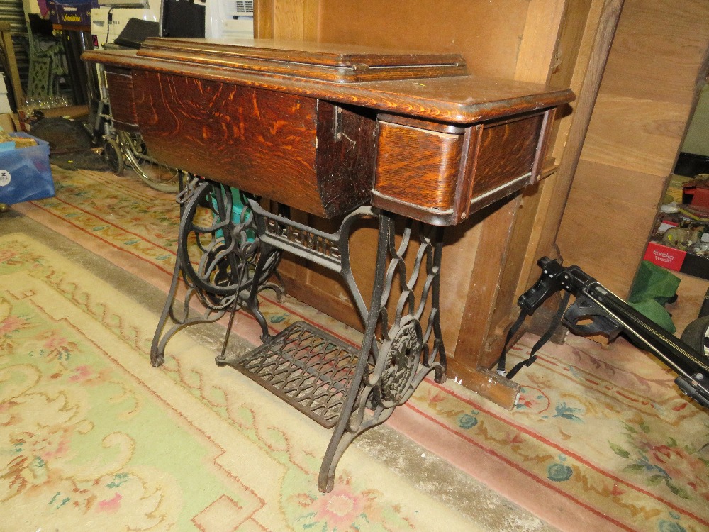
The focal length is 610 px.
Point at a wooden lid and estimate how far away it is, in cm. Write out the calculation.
Location: (308, 59)
Endpoints: (140, 51), (464, 68)
Span in the image = sqrt((464 - 140)^2 + (68 - 51)^2) = 324 px
Real span ≈ 60.8 cm
Distance from the camera = focal length * real span / span in the image = 610 * 60.8 / 324 = 114.5 cm
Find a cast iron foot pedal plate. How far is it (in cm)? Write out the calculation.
Location: (303, 369)
Endpoints: (218, 357), (351, 384)
Span in the image = sqrt((351 - 218)^2 + (384 - 357)^2) = 136 px
Real span ≈ 34.6 cm
Distance from the camera = focal length * real span / span in the image = 610 * 34.6 / 136 = 155.2 cm
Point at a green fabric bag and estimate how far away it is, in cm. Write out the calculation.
Location: (654, 294)
Endpoints: (647, 260), (663, 328)
Span in the image = sqrt((663 - 647)^2 + (328 - 260)^2) = 70 px
Real span ≈ 21.5 cm
Distance from the camera = focal length * real span / span in the image = 610 * 21.5 / 70 = 187.4 cm
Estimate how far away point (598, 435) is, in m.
1.446
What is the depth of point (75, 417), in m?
1.407
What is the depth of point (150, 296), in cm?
187.8
